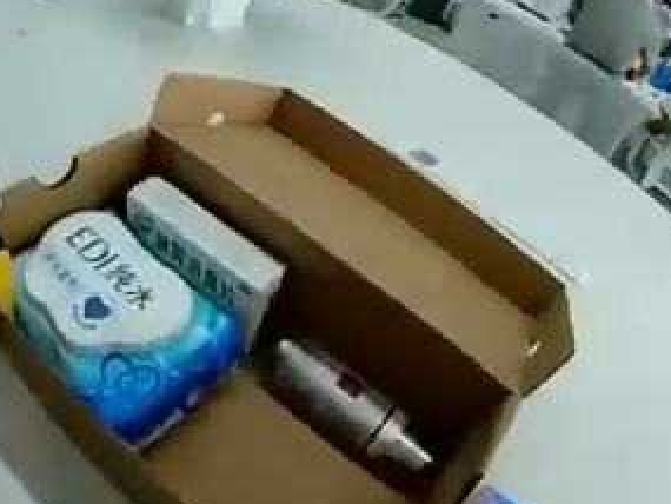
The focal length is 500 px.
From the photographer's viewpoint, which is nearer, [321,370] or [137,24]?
[321,370]

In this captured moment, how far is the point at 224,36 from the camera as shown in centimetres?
87.4

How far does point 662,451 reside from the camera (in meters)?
0.343

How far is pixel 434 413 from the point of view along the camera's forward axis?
0.926 ft

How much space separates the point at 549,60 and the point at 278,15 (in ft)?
2.566

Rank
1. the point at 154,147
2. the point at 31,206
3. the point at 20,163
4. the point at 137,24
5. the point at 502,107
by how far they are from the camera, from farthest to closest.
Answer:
1. the point at 502,107
2. the point at 137,24
3. the point at 20,163
4. the point at 154,147
5. the point at 31,206

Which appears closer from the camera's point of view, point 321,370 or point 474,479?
point 474,479

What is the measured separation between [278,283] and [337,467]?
0.116 m

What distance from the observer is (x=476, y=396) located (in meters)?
0.261

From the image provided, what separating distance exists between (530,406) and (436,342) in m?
0.142

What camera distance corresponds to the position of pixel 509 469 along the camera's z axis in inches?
11.72

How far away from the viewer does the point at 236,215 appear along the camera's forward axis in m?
0.307

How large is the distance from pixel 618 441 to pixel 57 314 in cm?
41.4

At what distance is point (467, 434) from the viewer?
0.876 feet

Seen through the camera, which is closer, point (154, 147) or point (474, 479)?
point (474, 479)

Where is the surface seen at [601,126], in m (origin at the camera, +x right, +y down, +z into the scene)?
(0.776, -0.408, 1.307)

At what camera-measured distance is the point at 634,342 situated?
451 mm

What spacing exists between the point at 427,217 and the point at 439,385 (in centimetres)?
17.1

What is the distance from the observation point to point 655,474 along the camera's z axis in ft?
1.046

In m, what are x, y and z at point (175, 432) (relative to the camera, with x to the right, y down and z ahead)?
(-0.094, 0.101, 0.264)

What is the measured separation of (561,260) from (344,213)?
298 mm

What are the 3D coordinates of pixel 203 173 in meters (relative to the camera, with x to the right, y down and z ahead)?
(-0.085, -0.053, 0.313)

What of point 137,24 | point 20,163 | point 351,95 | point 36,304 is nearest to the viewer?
point 36,304
